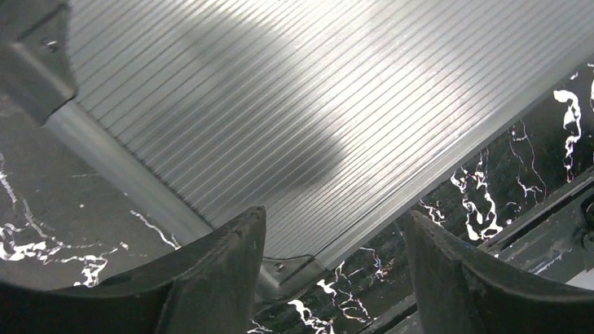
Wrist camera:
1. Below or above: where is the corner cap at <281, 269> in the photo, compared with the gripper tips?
Below.
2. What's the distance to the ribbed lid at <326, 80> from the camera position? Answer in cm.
Approx. 18.1 centimeters.
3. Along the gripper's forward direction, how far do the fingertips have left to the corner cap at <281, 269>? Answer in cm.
Approx. 0.7 centimeters.
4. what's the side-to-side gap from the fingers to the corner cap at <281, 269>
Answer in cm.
3.2 centimeters left.
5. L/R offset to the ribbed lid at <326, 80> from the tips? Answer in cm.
0.4 centimeters left.
